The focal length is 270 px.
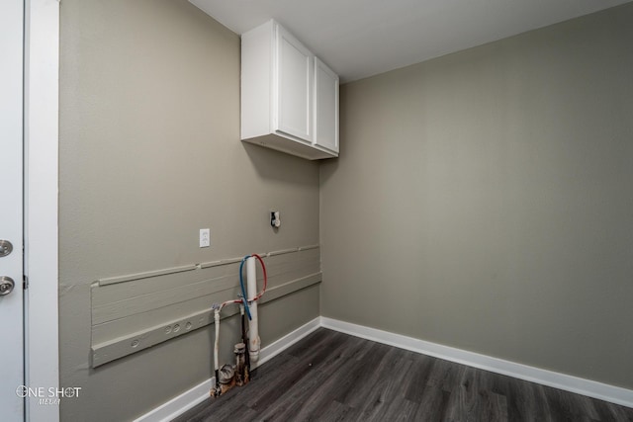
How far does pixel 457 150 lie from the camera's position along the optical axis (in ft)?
7.54

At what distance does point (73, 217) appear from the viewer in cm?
126

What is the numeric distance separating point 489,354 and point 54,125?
3.13m

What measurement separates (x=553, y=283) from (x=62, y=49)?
3.24m

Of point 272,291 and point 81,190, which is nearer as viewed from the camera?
point 81,190

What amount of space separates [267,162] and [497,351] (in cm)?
242

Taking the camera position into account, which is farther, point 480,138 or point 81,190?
point 480,138

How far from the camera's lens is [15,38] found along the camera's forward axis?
1.14 m

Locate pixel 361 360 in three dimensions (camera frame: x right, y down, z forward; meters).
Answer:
(0.38, 1.27, 2.29)

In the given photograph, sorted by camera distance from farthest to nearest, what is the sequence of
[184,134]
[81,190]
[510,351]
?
[510,351]
[184,134]
[81,190]

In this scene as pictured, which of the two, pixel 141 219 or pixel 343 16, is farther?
pixel 343 16

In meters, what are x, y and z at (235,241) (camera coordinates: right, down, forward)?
(-0.61, 0.23, 2.03)

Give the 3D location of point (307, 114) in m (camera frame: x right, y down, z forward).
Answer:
(-0.08, -0.80, 2.21)

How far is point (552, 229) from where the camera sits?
196 centimetres

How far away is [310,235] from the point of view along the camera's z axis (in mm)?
2855

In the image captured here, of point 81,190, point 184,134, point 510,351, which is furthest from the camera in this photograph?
point 510,351

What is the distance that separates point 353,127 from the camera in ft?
9.25

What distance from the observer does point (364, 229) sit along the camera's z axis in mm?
2750

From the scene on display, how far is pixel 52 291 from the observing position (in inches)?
46.8

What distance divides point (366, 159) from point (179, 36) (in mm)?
1822

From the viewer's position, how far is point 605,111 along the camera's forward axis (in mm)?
1817

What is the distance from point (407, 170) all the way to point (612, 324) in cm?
176

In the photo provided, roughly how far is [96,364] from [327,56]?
2651 mm
